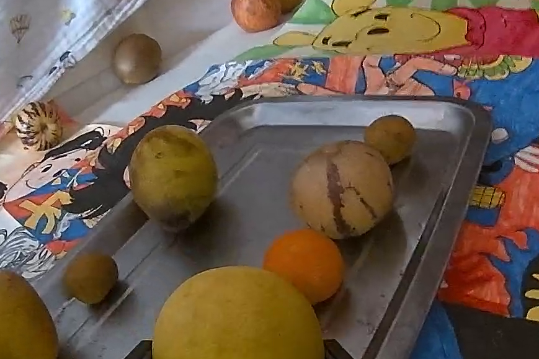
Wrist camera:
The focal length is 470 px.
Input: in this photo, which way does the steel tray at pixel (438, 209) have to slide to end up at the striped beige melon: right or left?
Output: left
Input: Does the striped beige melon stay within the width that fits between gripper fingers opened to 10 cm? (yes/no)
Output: Yes
